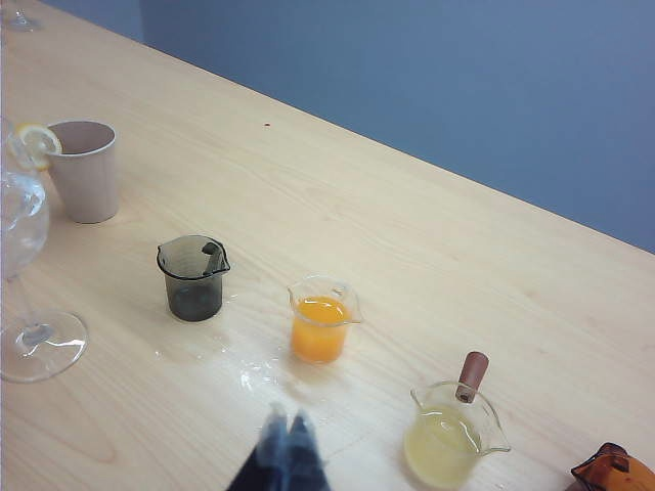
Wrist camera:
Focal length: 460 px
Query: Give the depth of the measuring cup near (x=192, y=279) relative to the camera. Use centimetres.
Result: Its depth is about 40.5 centimetres.
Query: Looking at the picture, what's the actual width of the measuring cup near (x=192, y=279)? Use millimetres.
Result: 57 millimetres
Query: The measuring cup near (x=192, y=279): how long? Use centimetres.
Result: About 8.1 centimetres.
